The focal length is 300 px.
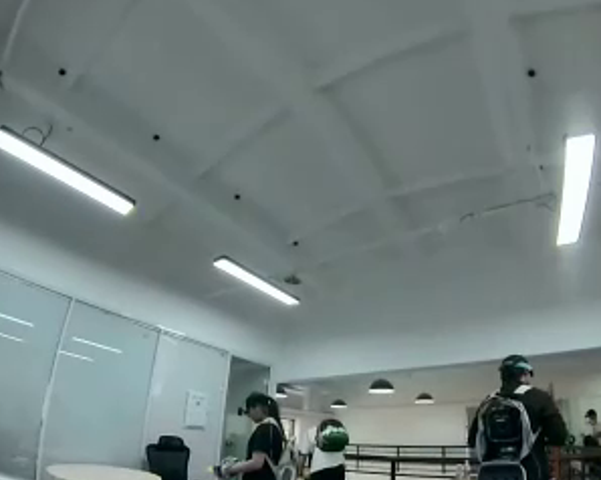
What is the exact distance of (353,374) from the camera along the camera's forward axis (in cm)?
393.0

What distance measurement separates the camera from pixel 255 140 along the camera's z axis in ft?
9.756

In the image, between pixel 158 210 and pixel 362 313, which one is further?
pixel 362 313

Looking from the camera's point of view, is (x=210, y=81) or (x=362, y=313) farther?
(x=362, y=313)

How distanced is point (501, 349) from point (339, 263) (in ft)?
8.140

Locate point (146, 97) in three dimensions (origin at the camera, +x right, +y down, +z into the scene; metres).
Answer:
(-1.350, -1.316, 2.631)

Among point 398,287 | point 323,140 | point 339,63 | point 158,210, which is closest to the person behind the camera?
point 339,63

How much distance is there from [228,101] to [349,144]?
44.21 inches

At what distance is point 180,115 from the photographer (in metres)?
2.779

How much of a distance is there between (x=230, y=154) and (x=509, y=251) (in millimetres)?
3534

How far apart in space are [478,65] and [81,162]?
3.755 m

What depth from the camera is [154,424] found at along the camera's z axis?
2.883 m

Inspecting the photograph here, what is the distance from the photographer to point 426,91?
2365mm

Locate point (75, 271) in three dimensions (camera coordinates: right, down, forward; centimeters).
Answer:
(-240.9, 19.8, 292.8)

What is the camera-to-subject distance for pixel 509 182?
2.809 metres

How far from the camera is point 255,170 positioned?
3.255 meters

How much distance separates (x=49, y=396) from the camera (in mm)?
2202

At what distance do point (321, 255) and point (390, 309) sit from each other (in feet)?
4.128

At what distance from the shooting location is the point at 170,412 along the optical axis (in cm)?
309.4

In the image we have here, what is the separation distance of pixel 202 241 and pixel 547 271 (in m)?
4.404

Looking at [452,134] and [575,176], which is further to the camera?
[452,134]

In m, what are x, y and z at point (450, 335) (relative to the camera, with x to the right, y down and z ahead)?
(1.913, 1.136, 3.432)

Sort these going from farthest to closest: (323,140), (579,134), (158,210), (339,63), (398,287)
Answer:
(398,287)
(158,210)
(323,140)
(339,63)
(579,134)
